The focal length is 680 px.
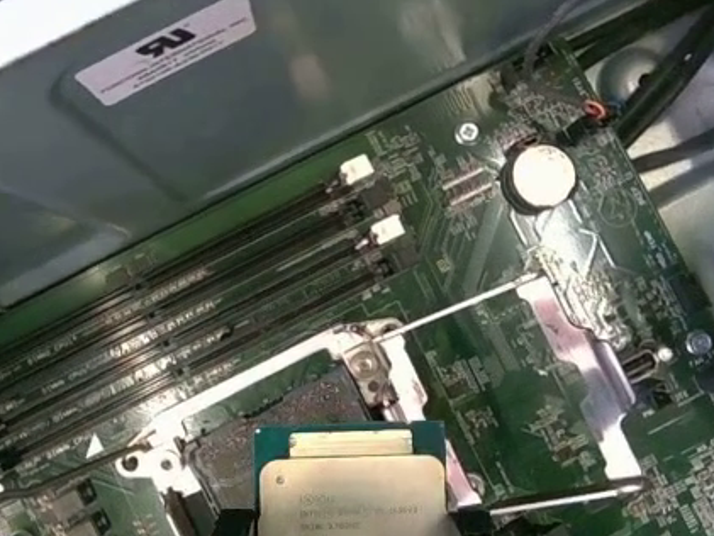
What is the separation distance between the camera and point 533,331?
0.729 feet

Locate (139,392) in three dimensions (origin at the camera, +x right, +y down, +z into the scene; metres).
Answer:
(-0.070, 0.040, 0.212)

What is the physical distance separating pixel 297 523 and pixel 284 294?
0.274 feet

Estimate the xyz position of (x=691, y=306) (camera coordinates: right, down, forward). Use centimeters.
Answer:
(10.6, 1.2, 22.1)

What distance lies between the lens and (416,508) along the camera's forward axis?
0.15m

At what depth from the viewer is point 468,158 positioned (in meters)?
0.22

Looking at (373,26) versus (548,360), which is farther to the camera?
(548,360)

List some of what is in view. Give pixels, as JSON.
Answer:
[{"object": "thin wire locking lever", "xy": [458, 306]}, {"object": "cpu cover", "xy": [585, 358]}]

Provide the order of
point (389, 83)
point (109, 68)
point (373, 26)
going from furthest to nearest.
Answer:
point (389, 83) → point (373, 26) → point (109, 68)

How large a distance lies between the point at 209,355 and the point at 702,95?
0.640ft

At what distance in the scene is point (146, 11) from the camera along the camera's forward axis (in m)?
0.10

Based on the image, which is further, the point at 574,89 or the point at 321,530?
the point at 574,89

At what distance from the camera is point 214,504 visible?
209mm

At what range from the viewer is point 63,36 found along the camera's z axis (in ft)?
0.23

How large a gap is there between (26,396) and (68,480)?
0.03 metres

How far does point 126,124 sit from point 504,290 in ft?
0.44

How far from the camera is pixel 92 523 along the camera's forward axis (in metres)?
0.20

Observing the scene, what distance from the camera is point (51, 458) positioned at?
0.690 ft
